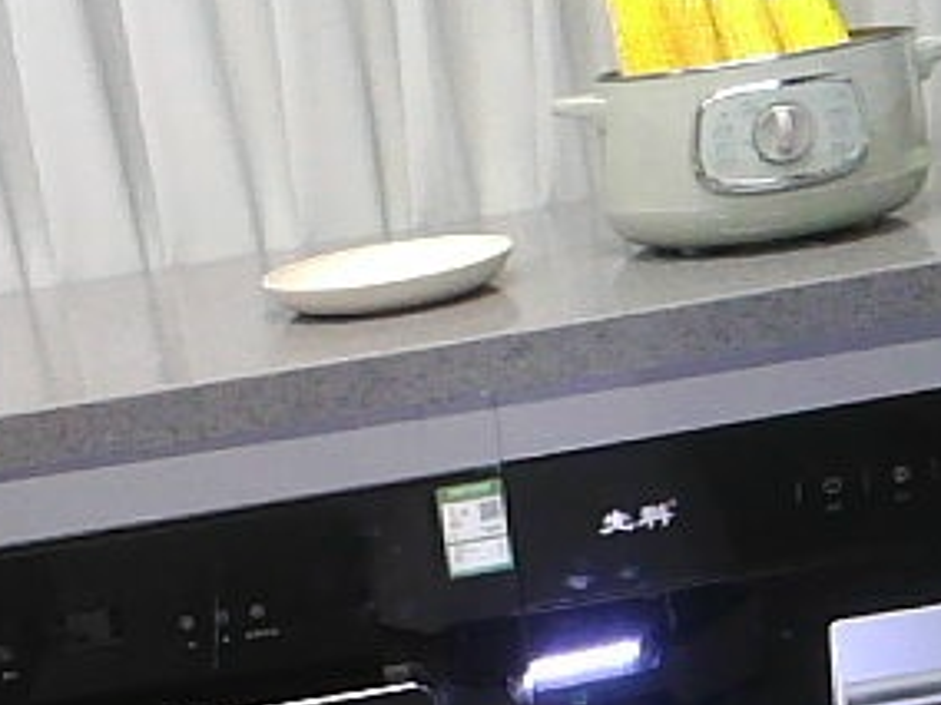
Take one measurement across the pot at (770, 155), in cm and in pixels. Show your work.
Physical size ≈ 12.5 cm
Edge pixels: (754, 62), (785, 238)
Size in the image = √((785 - 754)² + (238 - 62)²) = 179 px
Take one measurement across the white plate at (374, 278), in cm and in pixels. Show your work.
Physical size ≈ 17.1 cm
Edge pixels: (275, 295), (504, 257)
Size in the image = √((504 - 275)² + (295 - 257)²) = 232 px
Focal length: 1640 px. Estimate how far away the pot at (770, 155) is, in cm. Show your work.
Depth = focal length · physical size / size in the image = 1640 · 12.5 / 179 = 114.5 cm
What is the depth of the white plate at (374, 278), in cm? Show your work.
Depth = focal length · physical size / size in the image = 1640 · 17.1 / 232 = 120.9 cm
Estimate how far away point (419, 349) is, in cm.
107.5
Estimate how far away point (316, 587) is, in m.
1.132
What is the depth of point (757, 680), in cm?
117.4
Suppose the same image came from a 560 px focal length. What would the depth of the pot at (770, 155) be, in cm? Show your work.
Depth = focal length · physical size / size in the image = 560 · 12.5 / 179 = 39.1 cm
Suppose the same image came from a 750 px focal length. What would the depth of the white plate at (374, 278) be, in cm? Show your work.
Depth = focal length · physical size / size in the image = 750 · 17.1 / 232 = 55.3 cm
